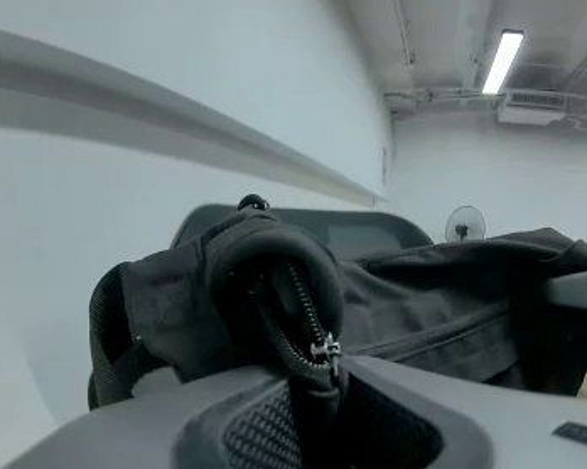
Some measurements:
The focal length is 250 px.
**Question:** Guess how far pixel (x=228, y=115) is from the lens. Reply in plain English.
**Answer:** In camera coordinates, pixel (x=228, y=115) has a depth of 86 centimetres.

**Question:** Where along the depth axis is pixel (x=375, y=59), counting from the camera? Reply in plain English.
**Answer:** The camera is separated from pixel (x=375, y=59) by 250 centimetres.

**Question:** Is pixel (x=495, y=122) nearer to the camera than pixel (x=392, y=31), or the other way round? Reply in plain English.
**Answer:** Between pixel (x=392, y=31) and pixel (x=495, y=122), the lens is nearest to pixel (x=392, y=31).

**Question:** Could you check if pixel (x=323, y=169) is closer to the camera than 71 centimetres? Answer yes or no.
**Answer:** No

**Question:** Looking at this photo, what's the depth of pixel (x=115, y=247)? Reply in plain English.
**Answer:** The camera is separated from pixel (x=115, y=247) by 68 centimetres.

